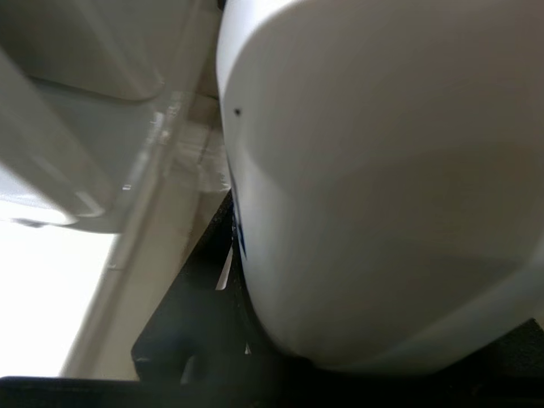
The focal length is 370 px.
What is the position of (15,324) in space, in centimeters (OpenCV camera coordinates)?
(-16.7, 7.9, 24.9)

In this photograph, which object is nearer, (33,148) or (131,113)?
(33,148)

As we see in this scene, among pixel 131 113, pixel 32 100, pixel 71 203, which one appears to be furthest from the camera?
pixel 131 113

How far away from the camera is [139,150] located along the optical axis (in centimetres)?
25.3

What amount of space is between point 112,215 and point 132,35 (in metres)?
0.112

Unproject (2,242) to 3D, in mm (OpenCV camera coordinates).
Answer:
(-178, 25, 253)

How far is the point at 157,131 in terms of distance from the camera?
26.1 centimetres

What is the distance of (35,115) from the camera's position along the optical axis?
15.6 centimetres

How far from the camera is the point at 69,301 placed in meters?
0.251

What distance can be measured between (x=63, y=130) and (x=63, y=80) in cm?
7.4

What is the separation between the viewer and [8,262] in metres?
0.253

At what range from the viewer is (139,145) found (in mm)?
254

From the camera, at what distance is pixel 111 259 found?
0.256 metres

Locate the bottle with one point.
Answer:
(416, 169)

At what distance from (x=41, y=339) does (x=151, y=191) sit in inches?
4.67

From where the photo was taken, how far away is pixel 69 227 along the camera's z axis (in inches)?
9.90

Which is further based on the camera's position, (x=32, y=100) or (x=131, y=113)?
(x=131, y=113)
